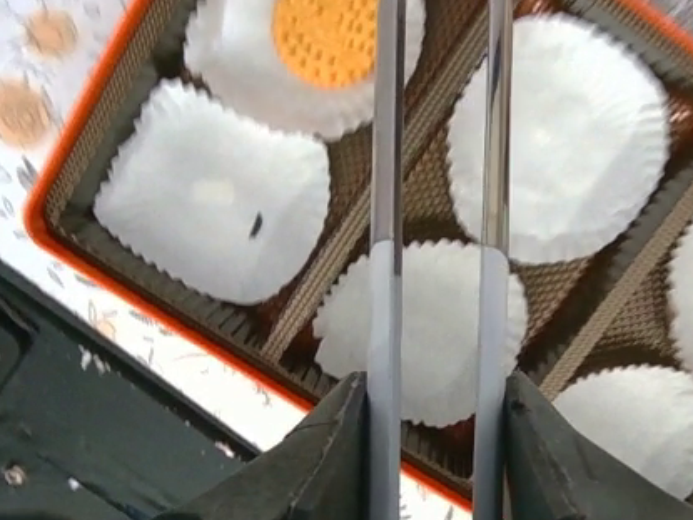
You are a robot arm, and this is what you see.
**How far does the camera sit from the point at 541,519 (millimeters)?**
77 millimeters.

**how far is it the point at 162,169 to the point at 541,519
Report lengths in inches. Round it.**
About 11 inches apart.

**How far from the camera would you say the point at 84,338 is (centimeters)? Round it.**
The point at 84,338 sits about 36 centimeters away.

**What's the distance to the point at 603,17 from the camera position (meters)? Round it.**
About 0.27 meters from the camera.

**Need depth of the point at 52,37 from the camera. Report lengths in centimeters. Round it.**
Maybe 33 centimeters.

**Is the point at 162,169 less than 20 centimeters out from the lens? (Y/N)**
N

